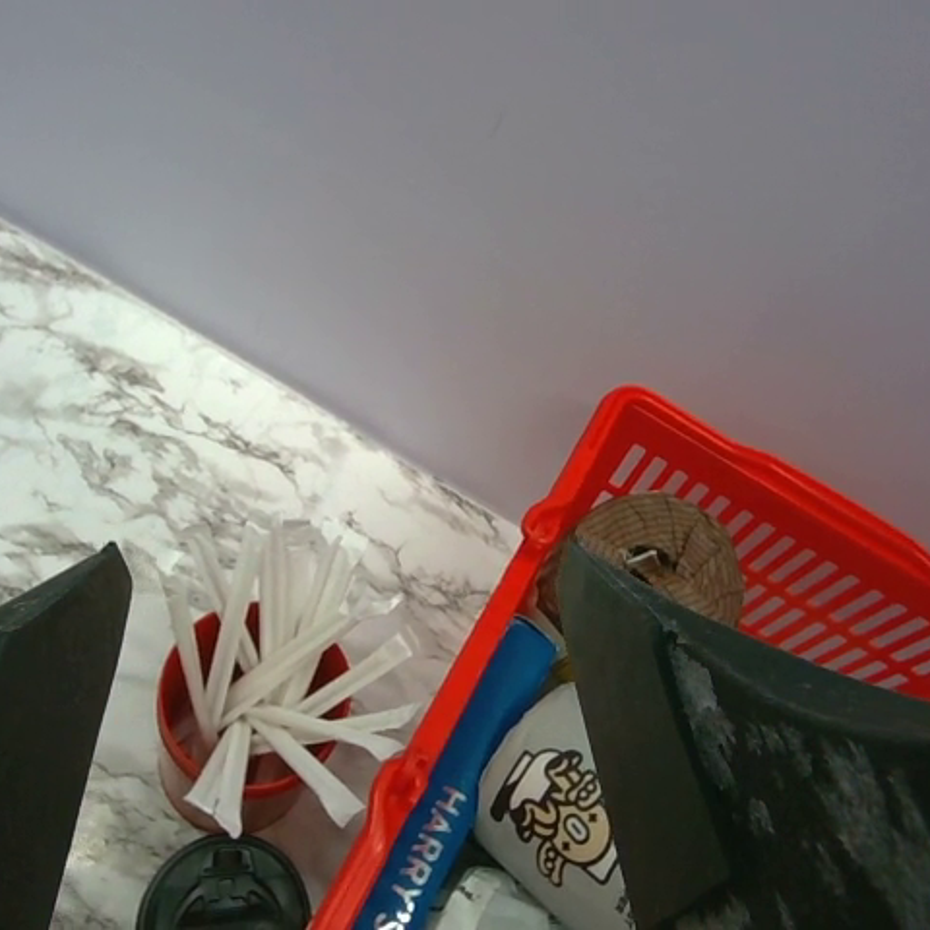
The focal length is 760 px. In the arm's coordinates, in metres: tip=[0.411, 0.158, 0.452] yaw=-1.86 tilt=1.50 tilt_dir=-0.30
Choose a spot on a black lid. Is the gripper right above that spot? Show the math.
Black lid: at (225, 882)
Spot straight below the gripper: (233, 821)
Gap right in the image ≈ 0.005 m
Gap up in the image ≈ -0.013 m
Image right, in the arm's axes = (cos(yaw), sin(yaw)) = (cos(-1.86), sin(-1.86)) = (-0.285, -0.958)
Image up, in the arm's axes = (-sin(yaw), cos(yaw)) = (0.958, -0.285)
Move = gap right × image right + gap up × image up = 0.005 × (-0.285, -0.958) + (-0.013) × (0.958, -0.285) = (-0.014, -0.001) m
Goal = tip + move = (0.411, 0.158) + (-0.014, -0.001) = (0.397, 0.157) m
Length of the move = √((-0.014)² + (-0.001)²) = 0.014 m
Lined up (within 0.02 m)? 0.014 < 0.02, so yes
